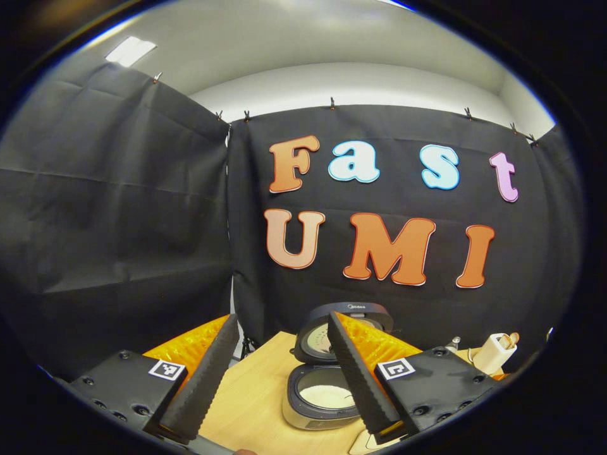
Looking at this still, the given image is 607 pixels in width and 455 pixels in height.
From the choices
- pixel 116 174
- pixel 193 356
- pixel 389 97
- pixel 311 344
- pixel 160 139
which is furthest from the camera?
pixel 389 97

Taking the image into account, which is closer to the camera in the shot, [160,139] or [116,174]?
[116,174]

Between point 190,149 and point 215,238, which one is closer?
point 190,149

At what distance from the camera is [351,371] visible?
83mm

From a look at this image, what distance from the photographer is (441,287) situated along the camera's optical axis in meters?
0.686

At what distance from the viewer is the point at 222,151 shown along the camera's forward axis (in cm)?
107.4

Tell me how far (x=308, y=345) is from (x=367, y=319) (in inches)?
6.40

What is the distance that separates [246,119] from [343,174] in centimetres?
77.6

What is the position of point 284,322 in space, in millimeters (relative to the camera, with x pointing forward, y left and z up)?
(1041, 97, -622)

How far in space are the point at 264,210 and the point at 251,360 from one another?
2.678 ft

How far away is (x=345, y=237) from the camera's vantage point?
0.854 meters

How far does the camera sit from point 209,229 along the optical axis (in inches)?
37.81

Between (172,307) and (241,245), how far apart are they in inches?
21.55

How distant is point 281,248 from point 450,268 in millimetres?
816

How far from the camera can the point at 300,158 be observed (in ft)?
3.124

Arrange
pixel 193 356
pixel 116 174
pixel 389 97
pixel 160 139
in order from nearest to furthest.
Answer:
pixel 193 356 → pixel 116 174 → pixel 160 139 → pixel 389 97

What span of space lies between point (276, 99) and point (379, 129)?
691 millimetres

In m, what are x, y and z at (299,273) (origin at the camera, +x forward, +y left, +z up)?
(0.962, 0.017, -0.254)

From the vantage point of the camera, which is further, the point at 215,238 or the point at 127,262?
the point at 215,238

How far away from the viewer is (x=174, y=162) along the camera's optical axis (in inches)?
28.80

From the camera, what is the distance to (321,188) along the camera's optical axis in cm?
91.0

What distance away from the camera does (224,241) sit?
3.518ft

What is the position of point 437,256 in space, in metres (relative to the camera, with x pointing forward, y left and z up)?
(0.703, -0.568, -0.135)
